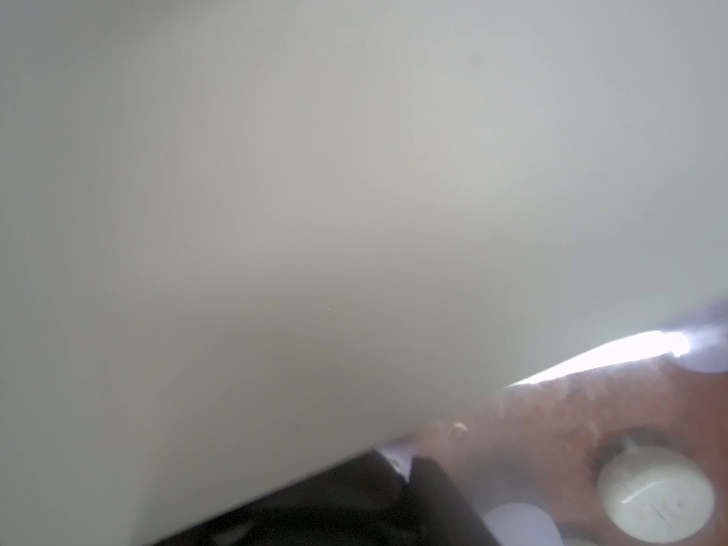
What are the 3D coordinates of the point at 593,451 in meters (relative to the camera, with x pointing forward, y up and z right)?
(0.232, -0.094, 0.127)

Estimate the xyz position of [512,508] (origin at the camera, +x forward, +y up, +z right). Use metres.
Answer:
(0.242, -0.132, 0.087)

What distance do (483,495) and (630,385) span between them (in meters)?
0.102

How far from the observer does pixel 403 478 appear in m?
0.083

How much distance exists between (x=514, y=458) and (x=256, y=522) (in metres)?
0.203

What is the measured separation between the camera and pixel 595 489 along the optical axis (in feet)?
0.787

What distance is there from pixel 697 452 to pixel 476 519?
0.741ft

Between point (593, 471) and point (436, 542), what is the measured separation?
0.209 m

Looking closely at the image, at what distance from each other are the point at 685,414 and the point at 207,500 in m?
0.257

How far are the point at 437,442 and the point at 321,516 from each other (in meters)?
0.176

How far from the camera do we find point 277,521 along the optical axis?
71mm

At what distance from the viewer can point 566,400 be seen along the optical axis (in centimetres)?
22.2

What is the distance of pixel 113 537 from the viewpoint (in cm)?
6.2

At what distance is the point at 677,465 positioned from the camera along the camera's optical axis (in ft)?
0.739

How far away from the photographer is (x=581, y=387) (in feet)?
0.723

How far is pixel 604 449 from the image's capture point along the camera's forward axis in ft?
0.761

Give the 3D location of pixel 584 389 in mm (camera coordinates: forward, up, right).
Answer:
(221, -58, 117)

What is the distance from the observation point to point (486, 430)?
0.229 metres
